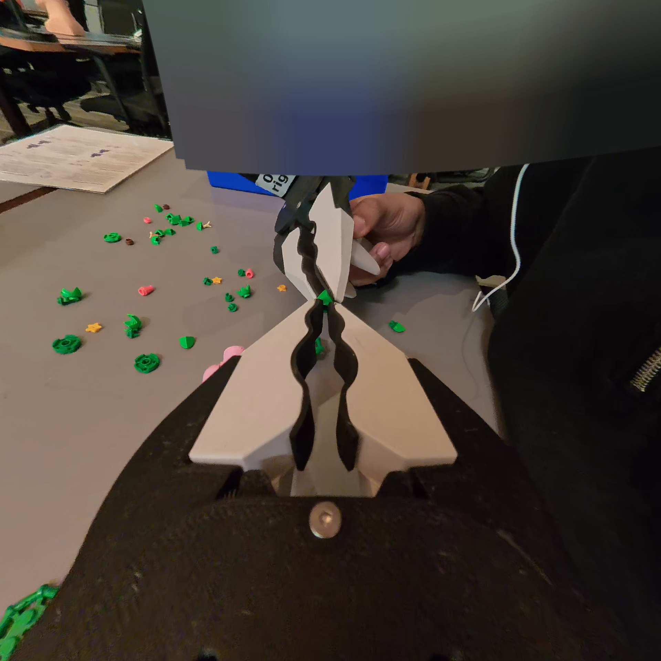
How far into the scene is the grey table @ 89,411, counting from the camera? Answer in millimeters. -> Its depth is about 181 millimeters.
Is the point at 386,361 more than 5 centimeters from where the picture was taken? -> yes
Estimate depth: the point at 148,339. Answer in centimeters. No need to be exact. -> About 23 centimeters from the camera.
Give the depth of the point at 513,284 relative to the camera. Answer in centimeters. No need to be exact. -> It's 29 centimeters away.
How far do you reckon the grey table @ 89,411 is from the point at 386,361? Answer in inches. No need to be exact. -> approx 8 inches
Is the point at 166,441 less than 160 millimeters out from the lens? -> yes
